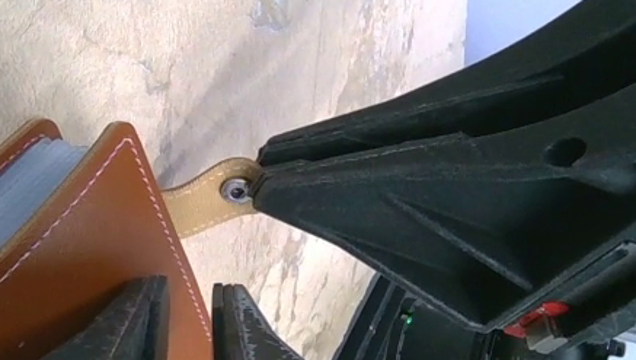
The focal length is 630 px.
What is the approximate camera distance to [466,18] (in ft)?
1.957

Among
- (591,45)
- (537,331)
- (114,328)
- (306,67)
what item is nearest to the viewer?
(114,328)

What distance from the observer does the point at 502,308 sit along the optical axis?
7.38 inches

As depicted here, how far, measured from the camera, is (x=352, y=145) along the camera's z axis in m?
0.181

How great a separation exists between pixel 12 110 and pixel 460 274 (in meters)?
0.133

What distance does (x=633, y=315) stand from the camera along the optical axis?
0.584 ft

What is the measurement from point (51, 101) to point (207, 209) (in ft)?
0.190

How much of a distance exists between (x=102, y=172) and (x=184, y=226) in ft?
0.208

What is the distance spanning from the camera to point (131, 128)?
0.439 feet

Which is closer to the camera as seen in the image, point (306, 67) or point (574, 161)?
point (574, 161)

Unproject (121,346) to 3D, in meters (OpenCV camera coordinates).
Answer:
(-0.031, 0.026, 0.095)

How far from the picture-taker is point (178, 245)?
162 millimetres

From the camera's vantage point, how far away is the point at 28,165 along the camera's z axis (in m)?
0.136

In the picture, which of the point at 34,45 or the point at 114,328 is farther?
the point at 34,45

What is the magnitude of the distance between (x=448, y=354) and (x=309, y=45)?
284 mm

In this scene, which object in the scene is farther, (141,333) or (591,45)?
(591,45)

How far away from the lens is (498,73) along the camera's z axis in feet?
0.581

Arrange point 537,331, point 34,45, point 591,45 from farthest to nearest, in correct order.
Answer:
1. point 537,331
2. point 591,45
3. point 34,45

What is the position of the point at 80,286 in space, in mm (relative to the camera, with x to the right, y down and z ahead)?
(-50, 23, 126)

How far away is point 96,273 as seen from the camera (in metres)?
0.131

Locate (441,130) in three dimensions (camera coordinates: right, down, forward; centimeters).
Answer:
(3.3, -1.4, 18.0)

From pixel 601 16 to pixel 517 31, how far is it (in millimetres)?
490

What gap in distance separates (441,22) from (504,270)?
14.58 inches
